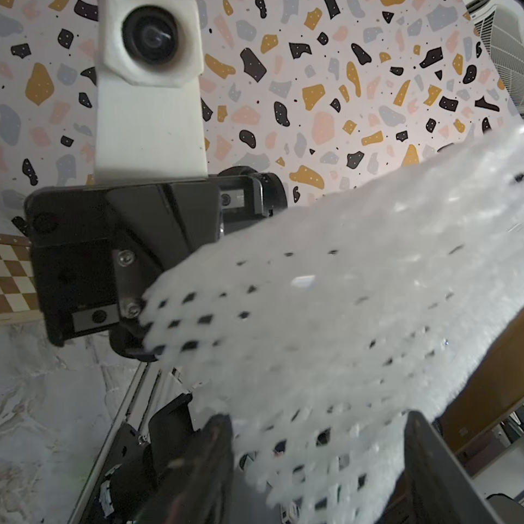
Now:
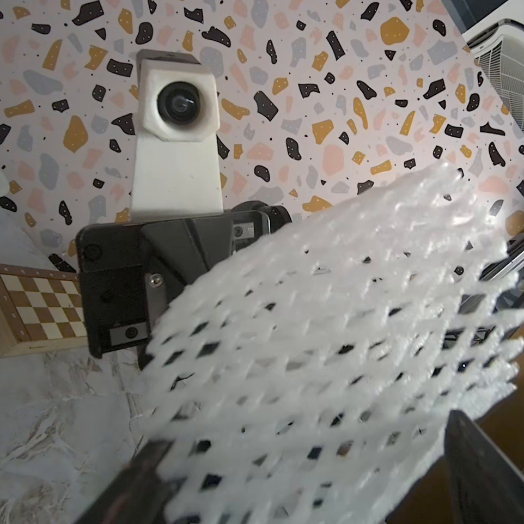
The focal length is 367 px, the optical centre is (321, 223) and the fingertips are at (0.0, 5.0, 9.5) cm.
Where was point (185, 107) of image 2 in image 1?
[159, 41]
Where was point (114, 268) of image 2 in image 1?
[74, 243]
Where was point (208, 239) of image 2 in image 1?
[189, 209]
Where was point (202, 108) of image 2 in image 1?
[180, 45]
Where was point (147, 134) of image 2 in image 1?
[111, 75]
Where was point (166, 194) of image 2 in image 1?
[138, 152]
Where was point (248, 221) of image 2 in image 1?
[237, 187]
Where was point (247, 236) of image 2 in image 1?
[235, 205]
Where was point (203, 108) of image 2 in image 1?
[183, 45]
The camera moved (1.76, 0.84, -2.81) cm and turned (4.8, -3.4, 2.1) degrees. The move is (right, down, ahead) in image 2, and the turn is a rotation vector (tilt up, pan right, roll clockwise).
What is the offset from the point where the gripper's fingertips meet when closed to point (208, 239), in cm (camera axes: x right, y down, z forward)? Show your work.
Same point in image 1: (189, 209)
Lens distortion: small
With the camera's turn undone = (189, 209) rotated by (-4.8, 3.4, -2.1) degrees = (213, 244)
Shift in x = 213 - 208 = 5 px, too small to triangulate
Depth ≈ 18.3 cm
Right of the camera = (x - centre x) * depth / focal length = (208 - 321) * 18.3 / 367 = -5.6 cm
Down from the camera = (y - centre y) * depth / focal length = (239 - 223) * 18.3 / 367 = 0.8 cm
Offset = (right, down, depth) - fingertips = (-5.6, 0.8, 18.3) - (0.0, 5.0, 9.5) = (-5.6, -4.2, 8.8) cm
Between the fingers? no
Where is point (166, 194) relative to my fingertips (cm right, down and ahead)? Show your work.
Same point in image 1: (138, 152)
Lens distortion: small
With the camera's turn undone = (138, 152) rotated by (-4.8, 3.4, -2.1) degrees = (165, 191)
Shift in y = 191 - 194 = -3 px, too small to triangulate
Depth ≈ 19.3 cm
Right of the camera = (x - centre x) * depth / focal length = (166 - 321) * 19.3 / 367 = -8.2 cm
Down from the camera = (y - centre y) * depth / focal length = (194 - 223) * 19.3 / 367 = -1.5 cm
Offset = (right, down, depth) - fingertips = (-8.2, -1.5, 19.3) - (0.0, 5.0, 9.5) = (-8.2, -6.5, 9.8) cm
Between the fingers? no
